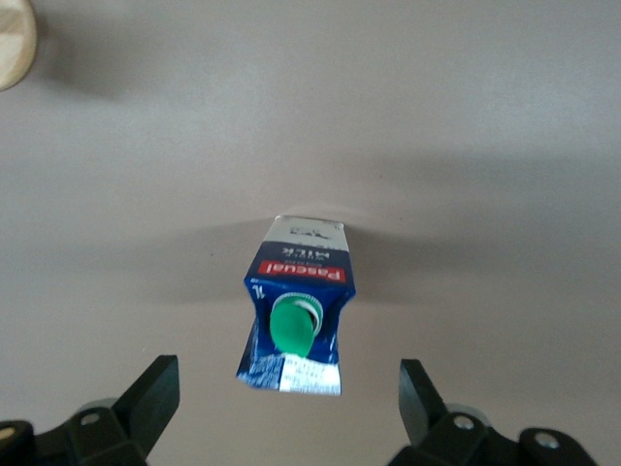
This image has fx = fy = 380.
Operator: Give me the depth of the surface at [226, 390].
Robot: The depth is 47.8 cm.
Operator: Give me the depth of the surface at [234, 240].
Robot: The depth is 42.5 cm.
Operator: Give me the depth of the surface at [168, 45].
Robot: The depth is 37.4 cm.
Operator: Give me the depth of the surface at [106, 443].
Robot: The depth is 9.1 cm.
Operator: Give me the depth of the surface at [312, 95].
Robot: The depth is 38.4 cm.
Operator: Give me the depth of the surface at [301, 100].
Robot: The depth is 38.5 cm.
